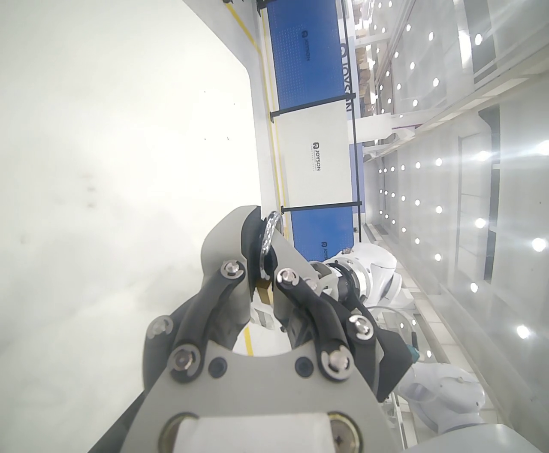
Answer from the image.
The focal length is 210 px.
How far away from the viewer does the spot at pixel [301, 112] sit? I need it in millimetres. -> Somewhere near 2990 mm.
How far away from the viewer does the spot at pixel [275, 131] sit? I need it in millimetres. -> Somewhere near 3178 mm.
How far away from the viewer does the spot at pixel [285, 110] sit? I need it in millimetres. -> Somewhere near 3048 mm.
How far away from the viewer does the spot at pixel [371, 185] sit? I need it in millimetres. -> Somewhere near 6708 mm.
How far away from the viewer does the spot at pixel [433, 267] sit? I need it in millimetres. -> Somewhere near 4988 mm.
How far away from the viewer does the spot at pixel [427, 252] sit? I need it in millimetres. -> Somewhere near 5213 mm.
